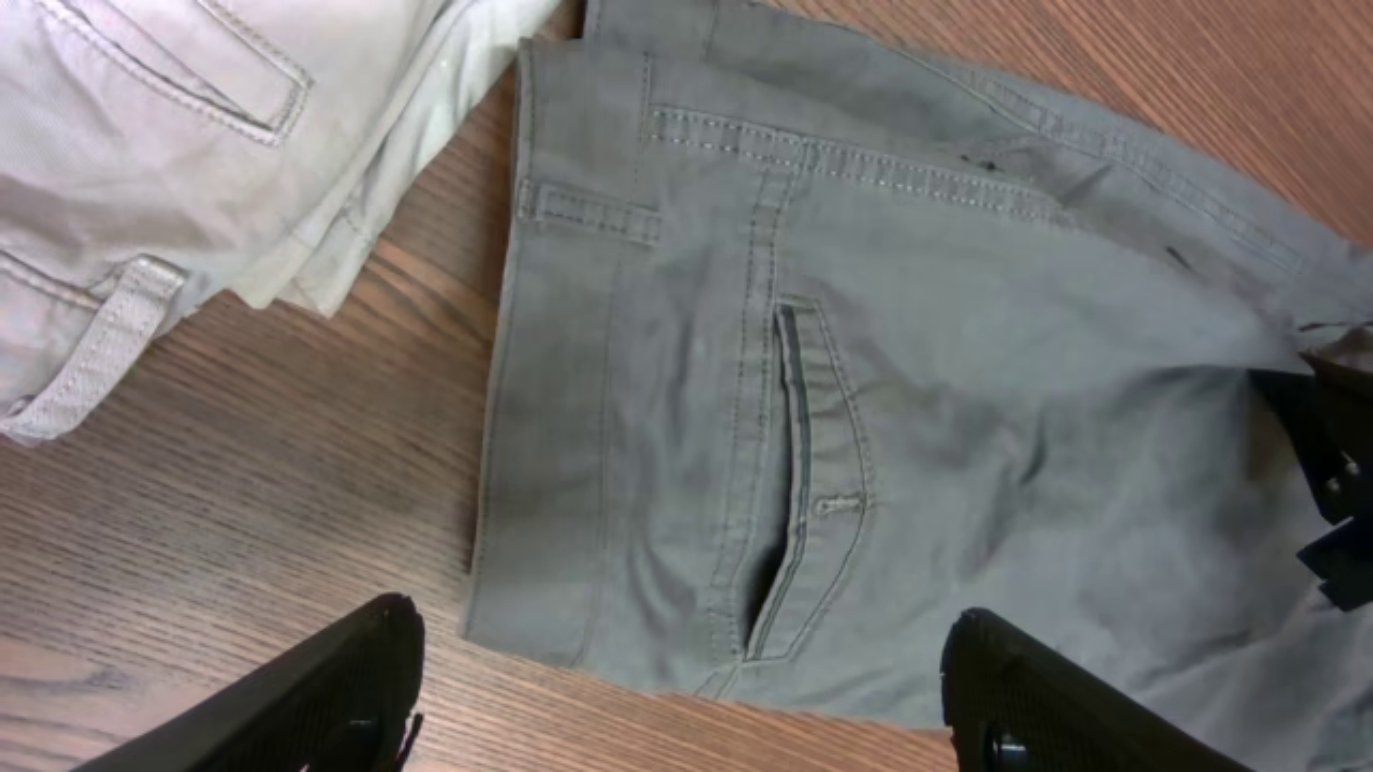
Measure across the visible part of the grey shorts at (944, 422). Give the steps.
Actual span ≈ 28.1 cm
Edge pixels: (908, 724), (987, 70)
Span in pixels = sqrt((987 - 908)^2 + (724 - 70)^2) = 659 px
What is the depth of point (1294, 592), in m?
0.38
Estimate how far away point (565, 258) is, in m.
0.22
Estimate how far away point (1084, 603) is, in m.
0.33
